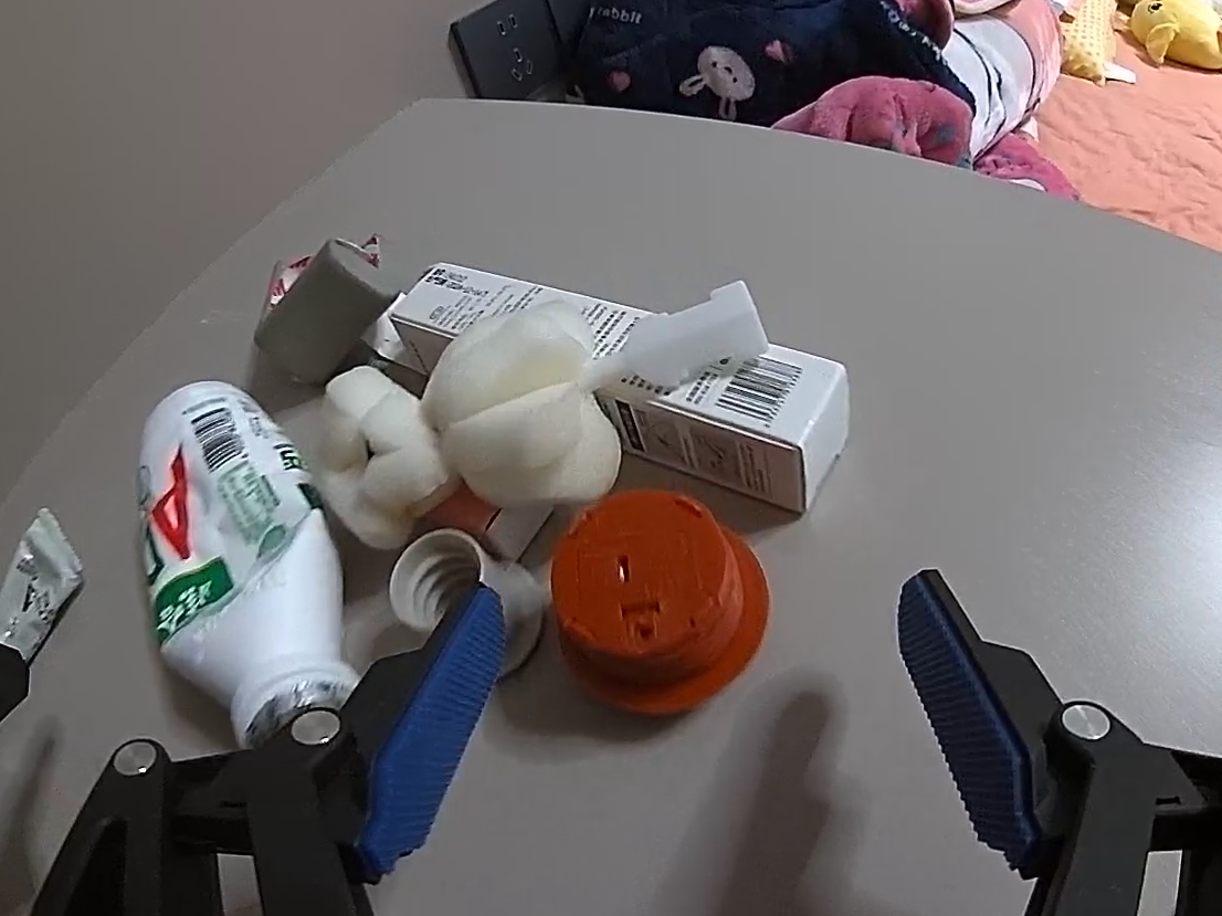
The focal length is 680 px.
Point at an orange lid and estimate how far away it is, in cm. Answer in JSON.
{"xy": [661, 596], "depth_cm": 11.9}
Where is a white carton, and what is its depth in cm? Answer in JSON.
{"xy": [765, 425], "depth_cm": 14.6}
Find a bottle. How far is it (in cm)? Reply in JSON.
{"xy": [238, 546], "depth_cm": 14.7}
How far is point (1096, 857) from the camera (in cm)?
4.8
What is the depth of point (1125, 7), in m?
1.000
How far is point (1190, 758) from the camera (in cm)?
6.4
